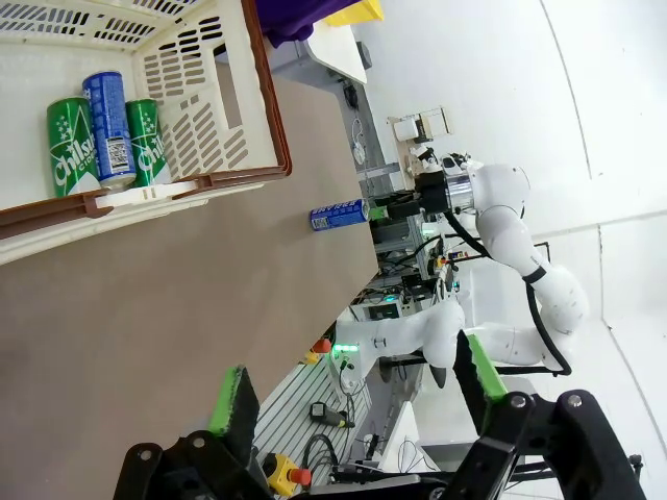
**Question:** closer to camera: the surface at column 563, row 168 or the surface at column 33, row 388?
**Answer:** the surface at column 33, row 388

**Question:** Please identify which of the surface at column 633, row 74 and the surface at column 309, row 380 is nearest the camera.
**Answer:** the surface at column 309, row 380

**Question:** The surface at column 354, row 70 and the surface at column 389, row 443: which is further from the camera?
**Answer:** the surface at column 354, row 70

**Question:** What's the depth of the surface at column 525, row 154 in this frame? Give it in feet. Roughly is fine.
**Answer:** 12 ft

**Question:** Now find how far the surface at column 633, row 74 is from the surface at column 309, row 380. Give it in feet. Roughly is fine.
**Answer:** 15 ft

